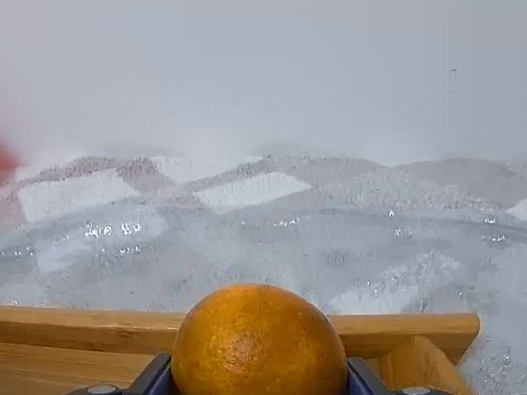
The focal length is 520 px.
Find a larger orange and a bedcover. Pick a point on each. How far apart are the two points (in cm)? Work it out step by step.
Larger orange: pixel (260, 366), depth ≈ 11.5 cm
Bedcover: pixel (477, 249), depth ≈ 30.4 cm
Offset across the image ≈ 13.6 cm
Depth offset = 30.4 - 11.5 = 18.9 cm
Distance = √(offset across the image² + depth offset²) = √(13.6² + 18.9²) = 23.3 cm
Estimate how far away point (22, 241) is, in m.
0.347
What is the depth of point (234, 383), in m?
0.115
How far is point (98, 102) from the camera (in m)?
0.493
